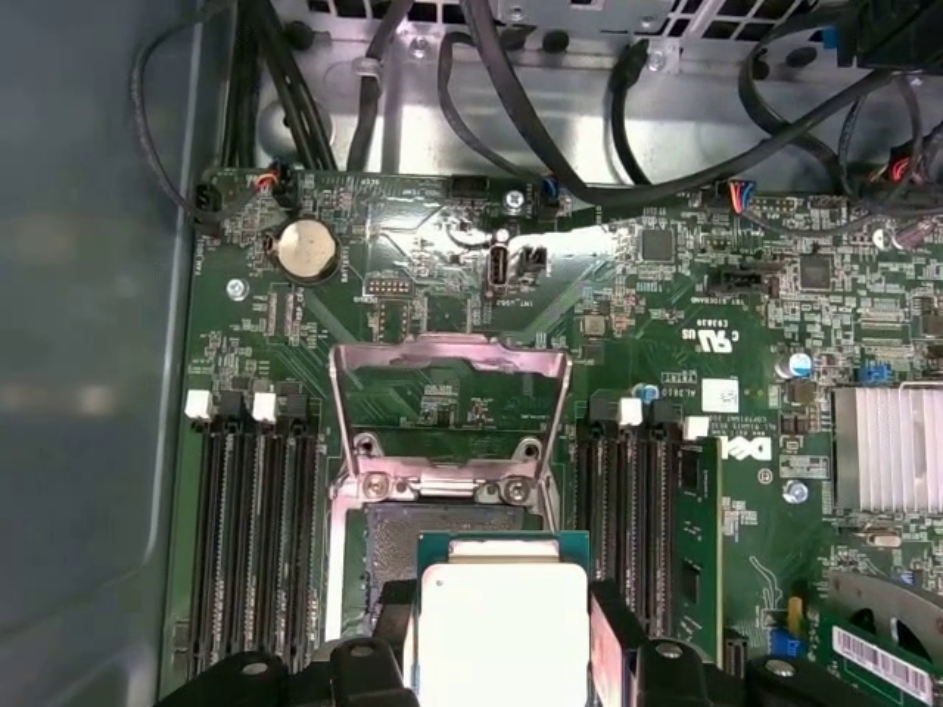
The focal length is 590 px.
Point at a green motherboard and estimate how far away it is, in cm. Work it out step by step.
Pixel: (702, 315)
Opposite edges: (182, 432), (836, 441)
Apparent size = sqrt((836 - 182)^2 + (441 - 432)^2) = 654 px
Physical size: about 22.5 cm
Depth = focal length * physical size / apparent size = 590 * 22.5 / 654 = 20.3 cm
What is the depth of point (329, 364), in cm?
19.8
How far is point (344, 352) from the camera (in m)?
0.195
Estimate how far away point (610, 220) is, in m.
0.209
